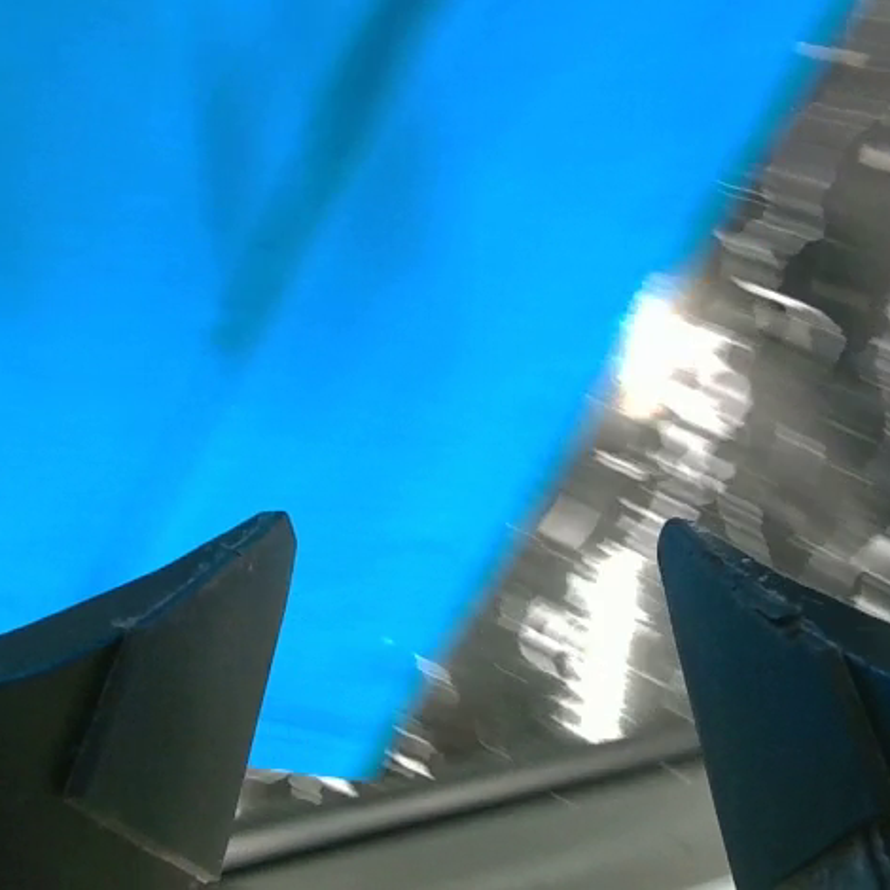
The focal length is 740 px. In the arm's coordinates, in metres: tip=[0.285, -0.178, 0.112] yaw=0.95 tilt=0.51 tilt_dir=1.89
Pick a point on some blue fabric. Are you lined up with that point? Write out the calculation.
Blue fabric: at (237, 247)
Spot straight below the gripper: (383, 370)
Gap right in the picture ~ -0.039 m
Gap up in the picture ~ 0.041 m
Picture right, in the arm's axes = (cos(yaw), sin(yaw)) = (cos(0.95), sin(0.95)) = (0.582, 0.813)
Picture up, in the arm's axes = (-sin(yaw), cos(yaw)) = (-0.813, 0.582)
Move = gap right * picture right + gap up * picture up = -0.039 * (0.582, 0.813) + 0.041 * (-0.813, 0.582) = (-0.056, -0.008) m
Goal = tip + move = (0.285, -0.178) + (-0.056, -0.008) = (0.229, -0.186) m
Distance to move = sqrt((-0.056)**2 + (-0.008)**2) = 0.057 m
Lined up (within 0.02 m)? 0.057 >= 0.02, so no
